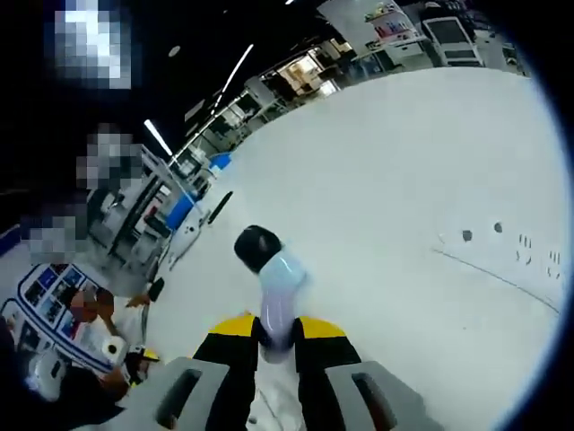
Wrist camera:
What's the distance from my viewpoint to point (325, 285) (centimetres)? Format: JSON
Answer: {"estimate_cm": 16.7}
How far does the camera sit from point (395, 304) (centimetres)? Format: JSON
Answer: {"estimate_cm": 11.2}
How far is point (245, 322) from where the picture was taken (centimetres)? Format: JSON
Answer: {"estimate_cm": 9.6}
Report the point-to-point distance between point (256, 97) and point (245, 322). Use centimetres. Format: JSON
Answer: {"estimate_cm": 601.0}
